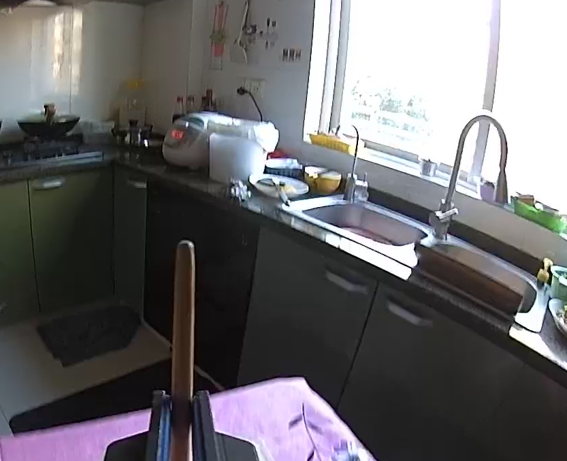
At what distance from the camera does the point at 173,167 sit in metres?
1.63

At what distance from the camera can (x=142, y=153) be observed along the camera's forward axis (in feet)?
5.95

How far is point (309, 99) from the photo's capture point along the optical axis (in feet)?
5.67

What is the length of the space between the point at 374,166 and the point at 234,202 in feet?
1.98

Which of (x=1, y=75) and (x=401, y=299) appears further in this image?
(x=1, y=75)

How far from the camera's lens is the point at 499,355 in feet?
2.62

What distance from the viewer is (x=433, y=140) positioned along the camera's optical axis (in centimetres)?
153.9

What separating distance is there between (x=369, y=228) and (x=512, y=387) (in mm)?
735

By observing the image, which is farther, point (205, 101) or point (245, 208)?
point (205, 101)

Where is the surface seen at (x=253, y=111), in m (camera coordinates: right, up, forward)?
(-0.119, 0.556, 1.904)

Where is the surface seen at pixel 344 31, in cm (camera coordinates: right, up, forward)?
(30.8, 86.5, 167.9)

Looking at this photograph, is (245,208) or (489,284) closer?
(489,284)

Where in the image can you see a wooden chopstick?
(184, 327)

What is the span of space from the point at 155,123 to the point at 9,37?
0.94m

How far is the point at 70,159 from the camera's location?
1.62 m

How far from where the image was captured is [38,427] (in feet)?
3.84

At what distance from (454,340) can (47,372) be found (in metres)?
1.52

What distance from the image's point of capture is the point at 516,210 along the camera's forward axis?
125.2cm
